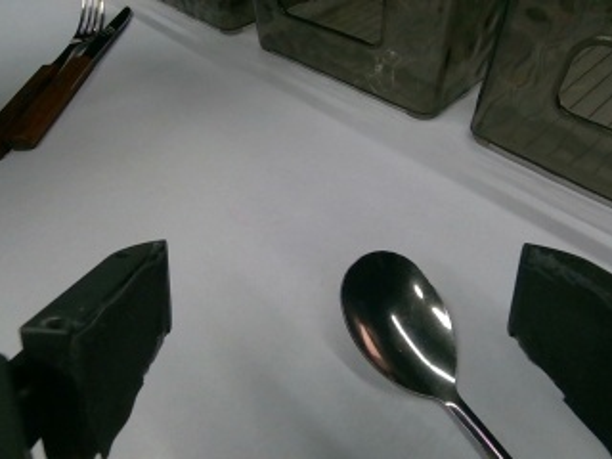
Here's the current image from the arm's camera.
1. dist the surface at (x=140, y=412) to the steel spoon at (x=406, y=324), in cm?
roughly 9.2cm
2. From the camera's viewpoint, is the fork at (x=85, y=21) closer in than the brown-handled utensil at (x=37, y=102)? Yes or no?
No
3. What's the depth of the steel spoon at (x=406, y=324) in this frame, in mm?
Close to 138mm.
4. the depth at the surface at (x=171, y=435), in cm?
Approximately 13.0cm.
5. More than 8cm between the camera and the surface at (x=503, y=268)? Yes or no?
Yes
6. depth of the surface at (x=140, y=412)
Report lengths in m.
0.136m, roughly.
